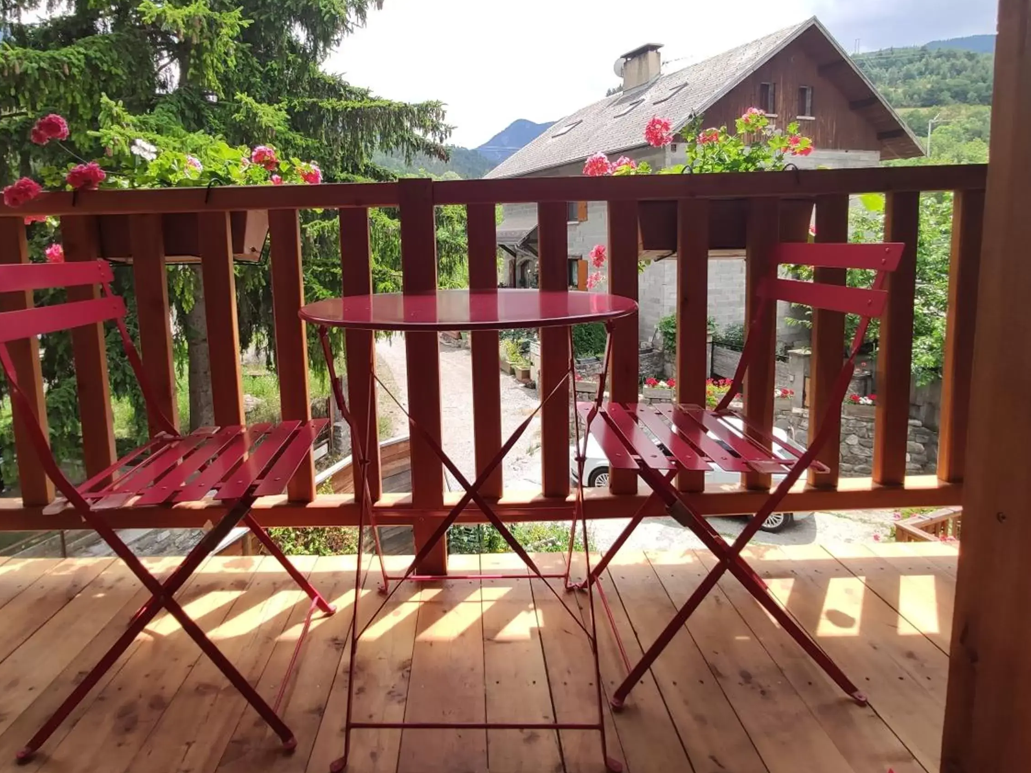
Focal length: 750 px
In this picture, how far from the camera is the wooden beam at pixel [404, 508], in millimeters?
Somewhere near 1852 mm.
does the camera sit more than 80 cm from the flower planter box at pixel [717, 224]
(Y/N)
Y
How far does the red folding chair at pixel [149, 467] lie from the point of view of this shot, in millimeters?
About 1503 mm.
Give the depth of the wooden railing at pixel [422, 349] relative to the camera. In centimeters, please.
Around 180.0 cm.
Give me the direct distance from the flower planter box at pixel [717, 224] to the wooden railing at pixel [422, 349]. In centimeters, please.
It comes to 80.3 cm.
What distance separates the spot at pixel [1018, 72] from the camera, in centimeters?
Somewhere near 92.9 cm.
